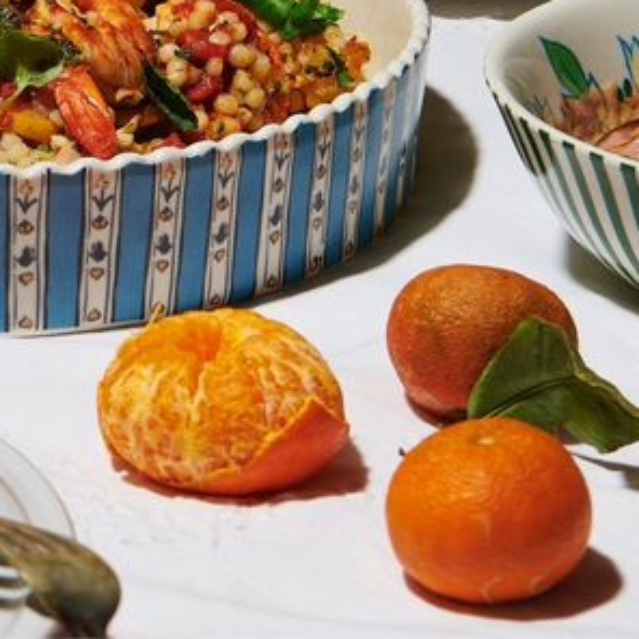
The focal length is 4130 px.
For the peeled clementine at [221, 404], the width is 0.07m.
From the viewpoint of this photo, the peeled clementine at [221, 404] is 1.17m away.
